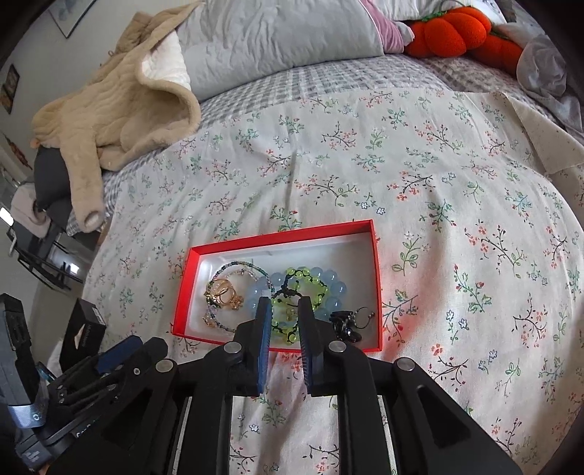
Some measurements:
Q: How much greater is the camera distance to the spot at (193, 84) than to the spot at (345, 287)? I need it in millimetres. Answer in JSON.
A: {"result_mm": 360}
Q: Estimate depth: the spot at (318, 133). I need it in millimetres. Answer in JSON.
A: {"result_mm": 326}
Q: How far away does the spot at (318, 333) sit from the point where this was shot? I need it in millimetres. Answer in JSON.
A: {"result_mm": 88}
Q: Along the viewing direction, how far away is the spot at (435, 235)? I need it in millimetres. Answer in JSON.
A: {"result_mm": 183}
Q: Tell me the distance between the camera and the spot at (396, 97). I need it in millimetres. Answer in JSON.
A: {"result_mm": 274}
